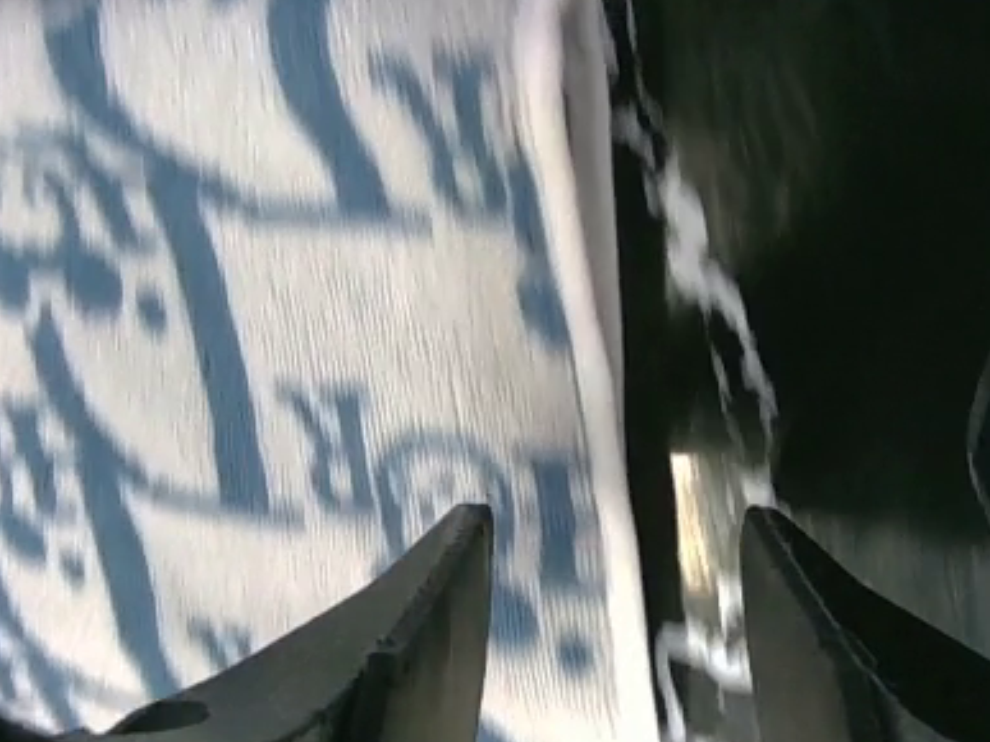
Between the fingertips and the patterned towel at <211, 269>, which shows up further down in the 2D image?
The fingertips
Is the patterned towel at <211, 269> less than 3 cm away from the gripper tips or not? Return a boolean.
False
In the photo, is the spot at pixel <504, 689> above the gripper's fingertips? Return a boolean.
False
